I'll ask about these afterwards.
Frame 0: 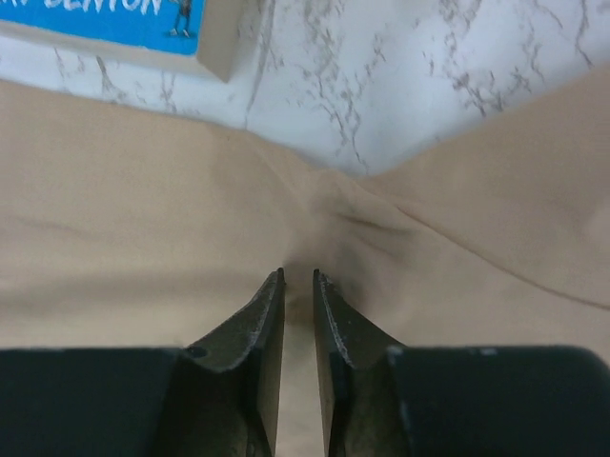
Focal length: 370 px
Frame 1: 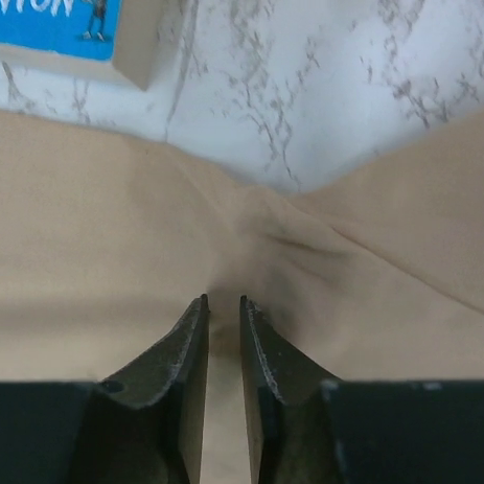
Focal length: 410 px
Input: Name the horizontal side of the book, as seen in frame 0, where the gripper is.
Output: right
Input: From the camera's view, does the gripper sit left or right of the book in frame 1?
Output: right
